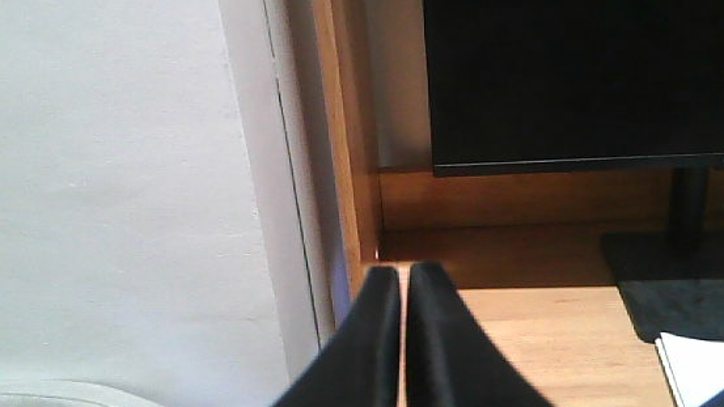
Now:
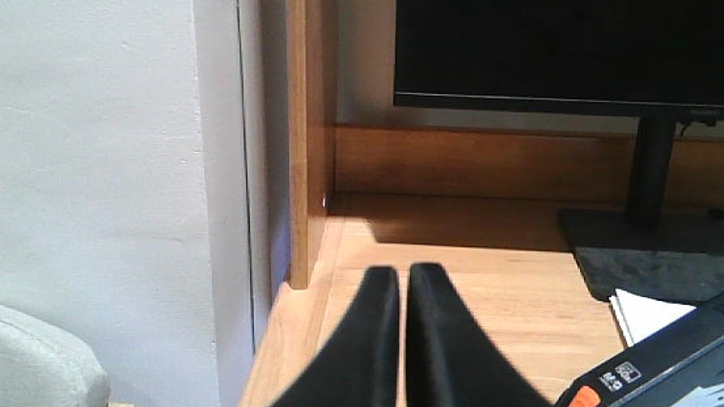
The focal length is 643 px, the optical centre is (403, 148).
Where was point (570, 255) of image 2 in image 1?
[614, 290]
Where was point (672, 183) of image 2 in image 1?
[712, 198]
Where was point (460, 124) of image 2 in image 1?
hidden
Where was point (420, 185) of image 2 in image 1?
[465, 218]
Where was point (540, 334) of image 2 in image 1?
[591, 386]
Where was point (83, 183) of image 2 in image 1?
[160, 279]
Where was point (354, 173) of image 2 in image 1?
[400, 213]
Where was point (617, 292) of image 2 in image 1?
[662, 336]
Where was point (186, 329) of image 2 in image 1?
[265, 391]
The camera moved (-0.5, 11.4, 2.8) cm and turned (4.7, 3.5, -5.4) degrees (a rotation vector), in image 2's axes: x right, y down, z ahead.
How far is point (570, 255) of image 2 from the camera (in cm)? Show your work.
Same point in image 1: (614, 290)
Lens distortion: small
Without the rotation = (614, 290) rotated by (-4.7, -3.5, 5.4) degrees = (559, 361)
Parallax in y = 361 - 255 = 106 px
Pixels from centre = 361 - 148 = 213 px
Depth = (focal length * move down - pixels from centre * move ahead) / parallax = (643 * 11.4 - 213 * 2.8) / 106 = (7330.2 - 596.4) / 106 = 6733.8 / 106 = 63.5 cm
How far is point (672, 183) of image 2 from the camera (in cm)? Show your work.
Same point in image 1: (712, 198)
Lens distortion: small
Without the rotation = (712, 198) rotated by (-4.7, -3.5, 5.4) degrees = (660, 276)
Parallax in y = 276 - 183 = 93 px
Pixels from centre = 276 - 148 = 128 px
Depth = (focal length * move down - pixels from centre * move ahead) / parallax = (643 * 11.4 - 128 * 2.8) / 93 = (7330.2 - 358.4) / 93 = 6971.8 / 93 = 75.0 cm
